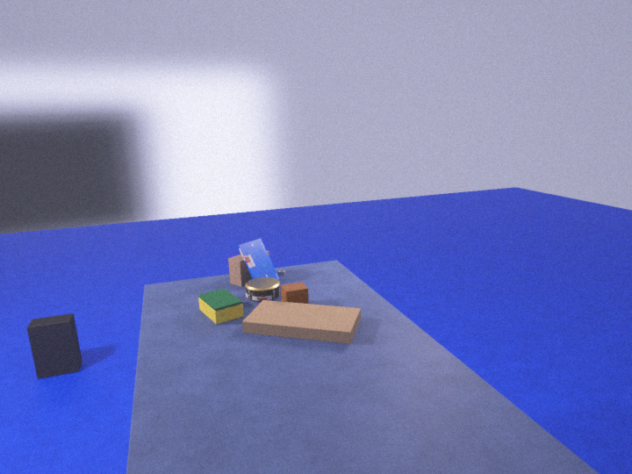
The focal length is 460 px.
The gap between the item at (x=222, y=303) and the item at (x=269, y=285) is 0.05 m.
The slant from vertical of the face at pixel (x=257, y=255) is 32°.
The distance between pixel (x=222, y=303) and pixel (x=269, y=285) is 0.14 m.
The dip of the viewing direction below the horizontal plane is 15°.
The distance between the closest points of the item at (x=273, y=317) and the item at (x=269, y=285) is 0.04 m.
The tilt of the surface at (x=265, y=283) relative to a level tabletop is 1°.
